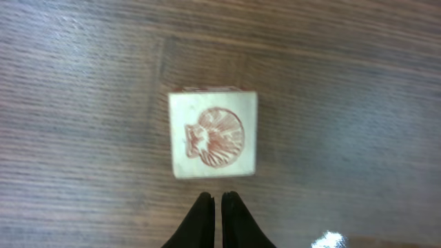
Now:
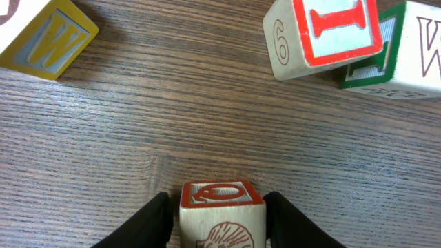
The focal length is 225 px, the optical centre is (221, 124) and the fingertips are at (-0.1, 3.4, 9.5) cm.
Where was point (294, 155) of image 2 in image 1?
[305, 40]
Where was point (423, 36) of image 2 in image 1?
out of view
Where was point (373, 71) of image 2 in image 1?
out of view
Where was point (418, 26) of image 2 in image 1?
out of view
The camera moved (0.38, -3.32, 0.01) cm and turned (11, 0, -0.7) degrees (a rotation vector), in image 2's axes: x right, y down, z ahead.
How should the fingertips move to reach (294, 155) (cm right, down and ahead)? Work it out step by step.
Same point in image 1: (305, 40)
Lens distortion: small
Without the rotation = (305, 40) rotated by (-11, 0, 0.7) degrees = (302, 87)
Parallax in y = 87 - 155 = -68 px
Pixels from centre = 87 - 124 = -37 px
Depth = (focal length * move down - pixels from centre * move ahead) / parallax = (225 * (-3.32) - (-37) * 0.01) / (-68) = (-747 - (-0.37)) / (-68) = -746.63 / (-68) = 11.0 cm
Right of the camera = (x - centre x) * depth / focal length = (294 - 221) * 11.0 / 225 = 3.6 cm
Down from the camera = (y - centre y) * depth / focal length = (155 - 124) * 11.0 / 225 = 1.5 cm
From the fingertips = (right, down, depth) - fingertips = (3.6, 1.5, 11.0) - (-0.1, 3.4, 9.5) = (3.7, -1.9, 1.5) cm
Between the fingers? no
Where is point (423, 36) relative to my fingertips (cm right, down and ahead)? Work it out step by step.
Same point in image 1: out of view, so can't triangulate
Depth: about 8.0 cm
Right of the camera = (x - centre x) * depth / focal length = (423 - 221) * 8.0 / 225 = 7.2 cm
Down from the camera = (y - centre y) * depth / focal length = (36 - 124) * 8.0 / 225 = -3.1 cm
From the fingertips = (right, down, depth) - fingertips = (7.2, -3.1, 8.0) - (-0.1, 3.4, 9.5) = (7.3, -6.5, -1.5) cm
Between the fingers? no
